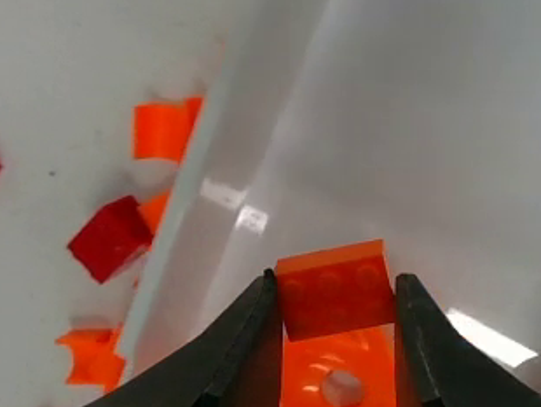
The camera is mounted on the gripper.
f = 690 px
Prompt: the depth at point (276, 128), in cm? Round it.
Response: Around 19 cm.

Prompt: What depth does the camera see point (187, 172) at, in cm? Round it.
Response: It's 16 cm away.

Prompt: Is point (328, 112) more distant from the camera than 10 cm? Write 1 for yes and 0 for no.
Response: 1

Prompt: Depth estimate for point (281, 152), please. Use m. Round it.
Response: It's roughly 0.19 m from the lens.

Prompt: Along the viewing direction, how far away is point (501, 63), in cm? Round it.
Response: Around 16 cm.

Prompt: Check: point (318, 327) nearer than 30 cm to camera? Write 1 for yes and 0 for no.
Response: 1

